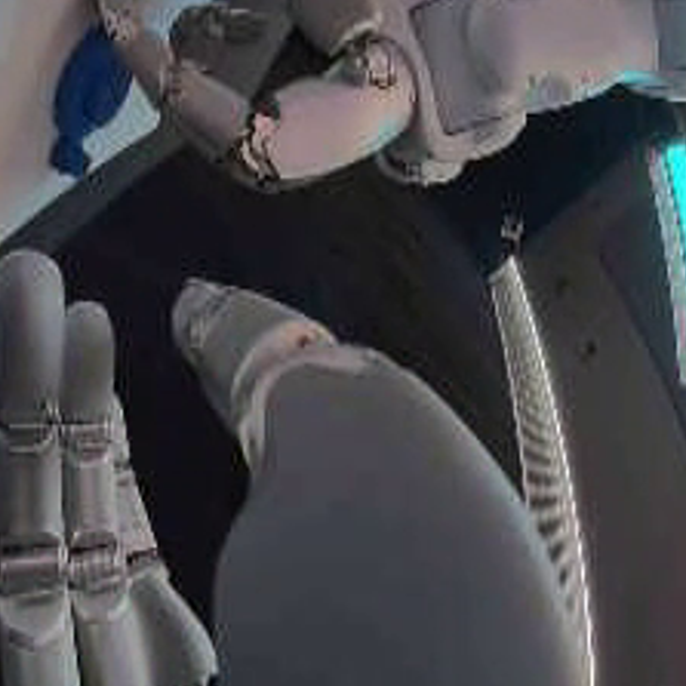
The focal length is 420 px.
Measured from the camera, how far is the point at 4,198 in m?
0.181

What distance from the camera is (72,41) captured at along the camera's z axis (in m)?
0.168

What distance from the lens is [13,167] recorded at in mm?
176

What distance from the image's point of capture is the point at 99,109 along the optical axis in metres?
0.204
